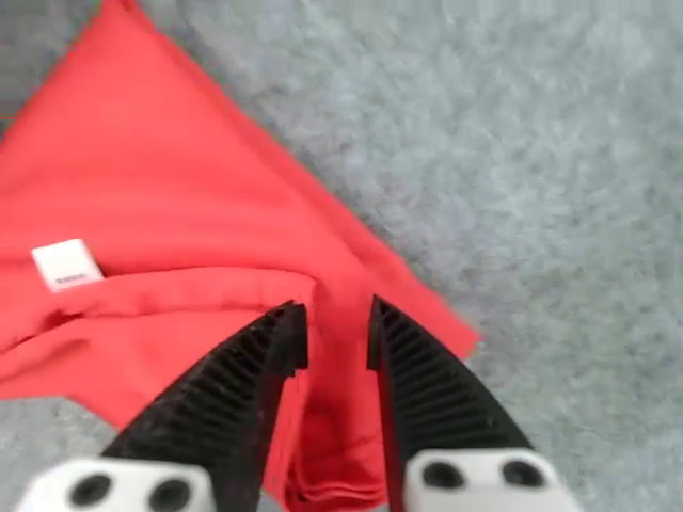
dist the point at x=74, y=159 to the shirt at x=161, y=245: 35 mm
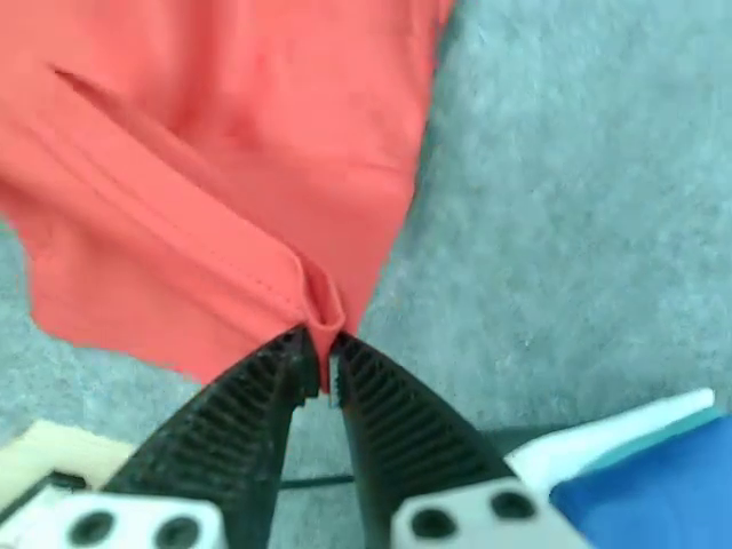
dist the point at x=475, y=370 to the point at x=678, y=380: 111 mm
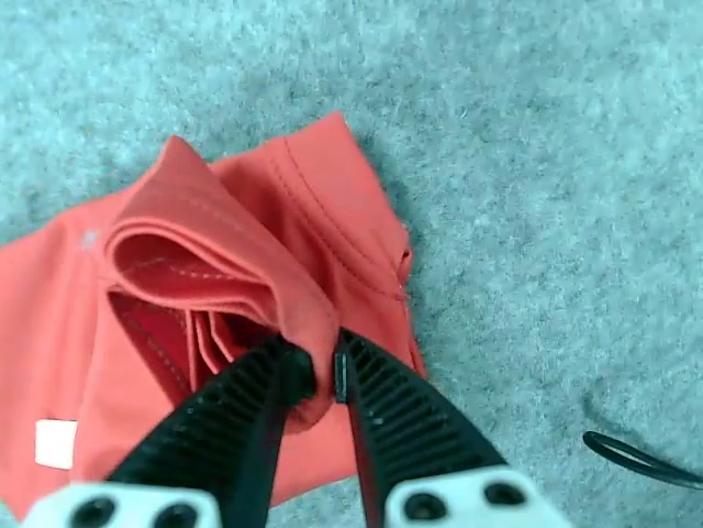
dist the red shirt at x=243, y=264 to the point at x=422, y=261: 86 mm
